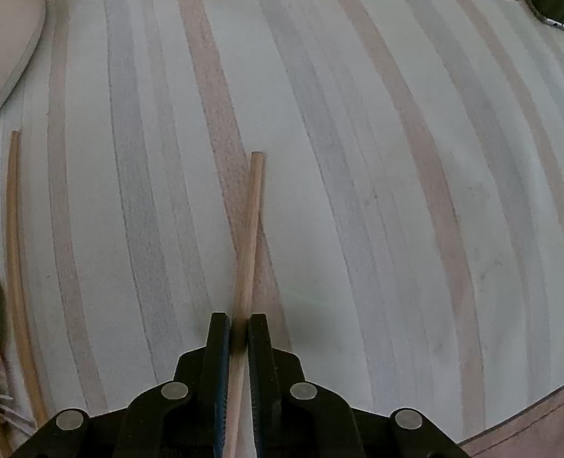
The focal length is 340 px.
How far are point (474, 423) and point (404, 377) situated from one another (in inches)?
2.11

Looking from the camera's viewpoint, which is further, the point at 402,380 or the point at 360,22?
the point at 360,22

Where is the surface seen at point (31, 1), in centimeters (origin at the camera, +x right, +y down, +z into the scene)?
(-16.3, -16.0, 14.3)

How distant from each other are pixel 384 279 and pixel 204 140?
10.0 centimetres

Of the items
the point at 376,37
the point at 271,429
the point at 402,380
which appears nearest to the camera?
the point at 271,429

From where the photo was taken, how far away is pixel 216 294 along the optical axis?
13.9cm

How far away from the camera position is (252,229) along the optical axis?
142 millimetres

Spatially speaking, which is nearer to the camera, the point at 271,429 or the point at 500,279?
the point at 271,429

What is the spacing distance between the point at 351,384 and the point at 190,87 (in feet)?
0.512

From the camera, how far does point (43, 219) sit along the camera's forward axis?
144 millimetres

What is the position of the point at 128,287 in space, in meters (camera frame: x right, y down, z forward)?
(-0.068, 0.027, 0.139)

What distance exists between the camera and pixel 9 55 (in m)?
0.136

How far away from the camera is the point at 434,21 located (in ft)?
0.517

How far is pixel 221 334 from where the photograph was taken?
11.0 centimetres

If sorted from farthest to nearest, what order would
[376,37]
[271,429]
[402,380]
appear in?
[376,37] → [402,380] → [271,429]

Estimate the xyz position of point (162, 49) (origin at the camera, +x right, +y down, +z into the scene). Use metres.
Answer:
(-0.061, -0.098, 0.155)

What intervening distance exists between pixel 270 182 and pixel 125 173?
69 millimetres

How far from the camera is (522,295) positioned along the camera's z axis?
13.6cm

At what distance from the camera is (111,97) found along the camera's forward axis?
152 millimetres

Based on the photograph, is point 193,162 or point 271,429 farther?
point 193,162

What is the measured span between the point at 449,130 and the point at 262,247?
0.108 metres

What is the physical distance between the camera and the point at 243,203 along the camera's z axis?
14.4 cm
